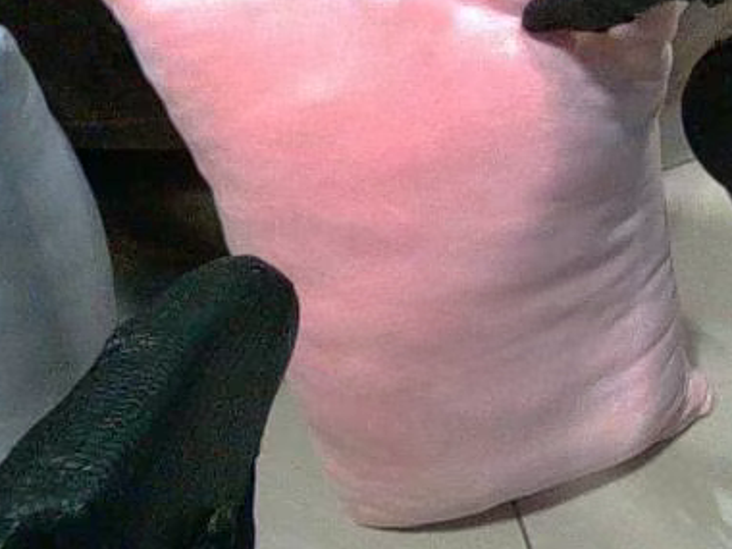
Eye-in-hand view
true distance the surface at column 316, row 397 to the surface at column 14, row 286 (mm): 174
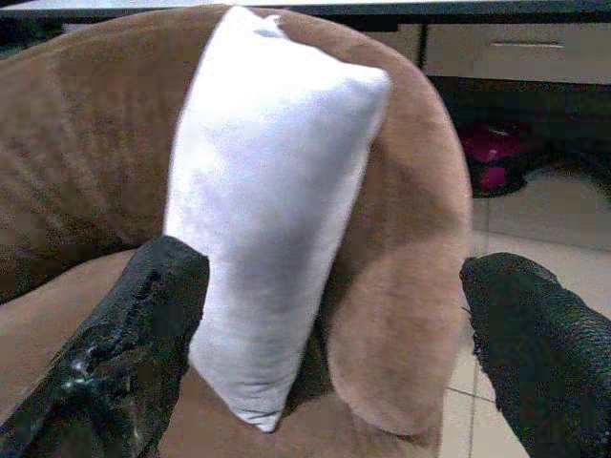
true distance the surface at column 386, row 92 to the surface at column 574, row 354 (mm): 217
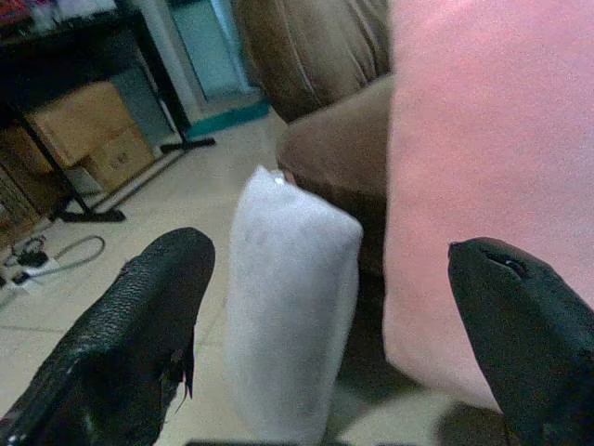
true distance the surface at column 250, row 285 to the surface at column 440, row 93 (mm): 353
